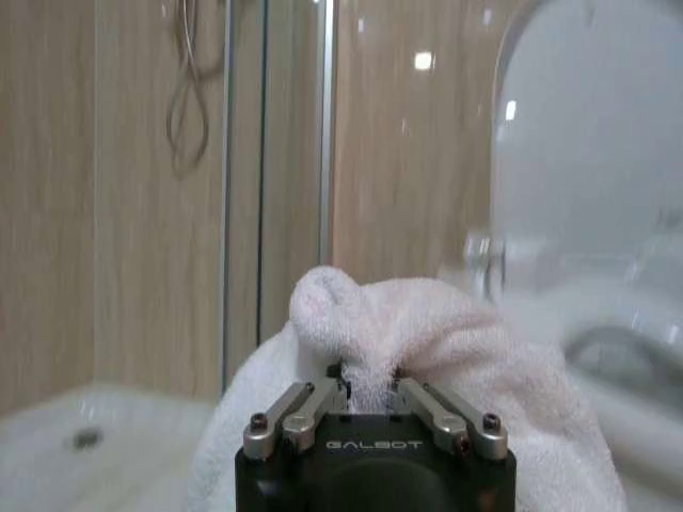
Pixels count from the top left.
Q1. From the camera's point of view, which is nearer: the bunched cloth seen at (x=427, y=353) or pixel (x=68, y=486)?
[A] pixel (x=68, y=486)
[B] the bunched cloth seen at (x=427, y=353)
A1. [B] the bunched cloth seen at (x=427, y=353)

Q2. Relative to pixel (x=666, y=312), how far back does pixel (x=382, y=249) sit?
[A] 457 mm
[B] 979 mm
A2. [A] 457 mm

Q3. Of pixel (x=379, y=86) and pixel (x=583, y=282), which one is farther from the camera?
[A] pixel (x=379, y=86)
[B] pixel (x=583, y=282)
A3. [A] pixel (x=379, y=86)

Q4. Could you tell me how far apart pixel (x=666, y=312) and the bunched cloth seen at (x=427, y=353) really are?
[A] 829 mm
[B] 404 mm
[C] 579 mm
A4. [C] 579 mm

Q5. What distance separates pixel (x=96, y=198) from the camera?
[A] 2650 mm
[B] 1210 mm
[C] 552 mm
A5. [B] 1210 mm

